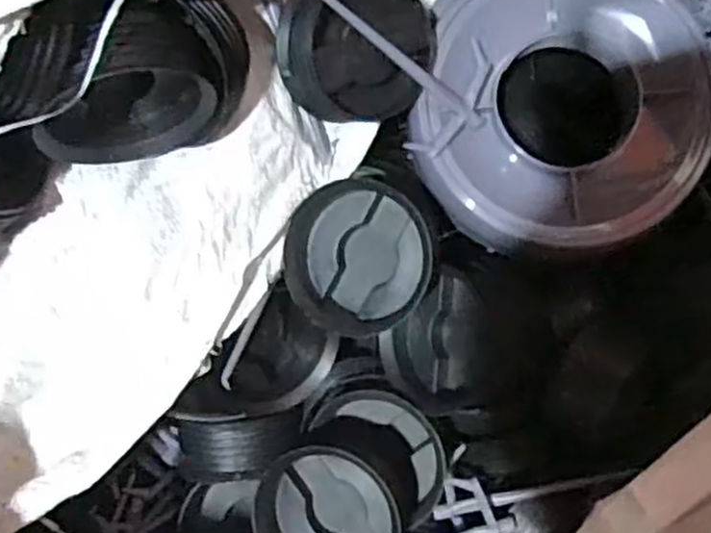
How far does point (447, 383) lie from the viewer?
412 mm

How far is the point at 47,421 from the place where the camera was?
0.371m

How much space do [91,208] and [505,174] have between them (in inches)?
8.05

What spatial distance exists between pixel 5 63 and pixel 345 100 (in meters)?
0.160

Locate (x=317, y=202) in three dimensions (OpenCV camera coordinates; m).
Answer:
(-0.019, -0.032, 0.374)

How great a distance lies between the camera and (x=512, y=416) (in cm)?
41.8

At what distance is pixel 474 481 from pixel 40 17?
305 millimetres

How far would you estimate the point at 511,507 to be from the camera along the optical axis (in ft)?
1.375

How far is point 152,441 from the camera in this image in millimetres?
455

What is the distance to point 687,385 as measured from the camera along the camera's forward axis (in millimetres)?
433

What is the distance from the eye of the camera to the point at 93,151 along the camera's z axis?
343mm

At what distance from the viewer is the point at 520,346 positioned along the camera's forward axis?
416 millimetres

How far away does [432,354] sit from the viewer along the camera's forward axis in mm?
410

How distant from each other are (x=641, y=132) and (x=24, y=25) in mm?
285

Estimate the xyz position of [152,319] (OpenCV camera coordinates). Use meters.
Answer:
(-0.092, 0.024, 0.347)

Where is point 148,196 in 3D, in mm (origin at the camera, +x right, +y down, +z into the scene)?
(-98, -33, 361)
